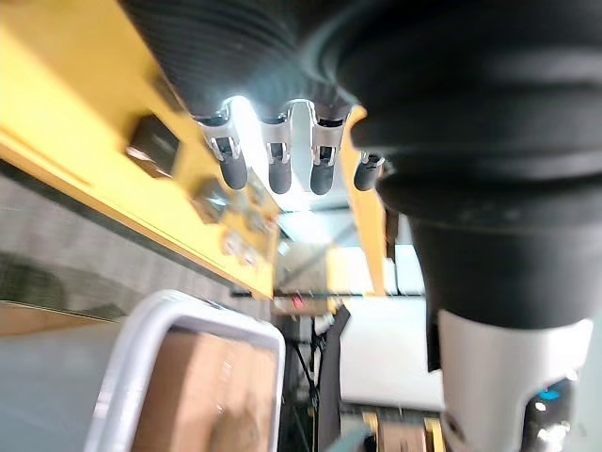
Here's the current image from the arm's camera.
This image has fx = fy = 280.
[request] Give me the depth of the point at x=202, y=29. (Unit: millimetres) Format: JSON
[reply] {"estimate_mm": 64}
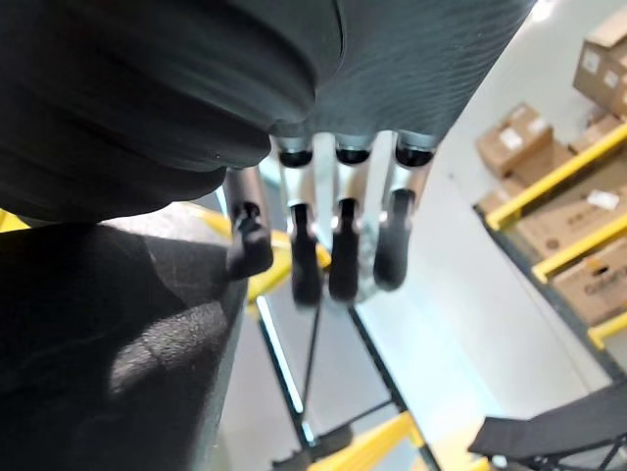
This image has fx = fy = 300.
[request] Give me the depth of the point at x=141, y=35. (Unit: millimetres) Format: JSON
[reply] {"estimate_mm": 40}
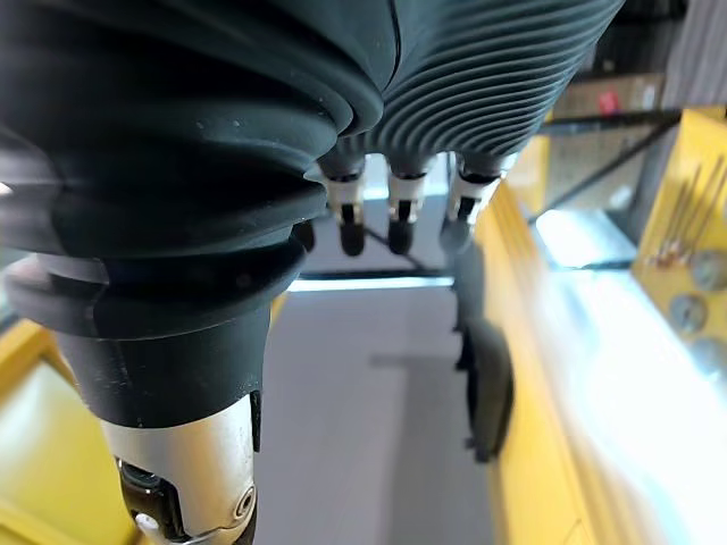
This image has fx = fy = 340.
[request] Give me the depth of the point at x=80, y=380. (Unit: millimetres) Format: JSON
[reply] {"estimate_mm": 61}
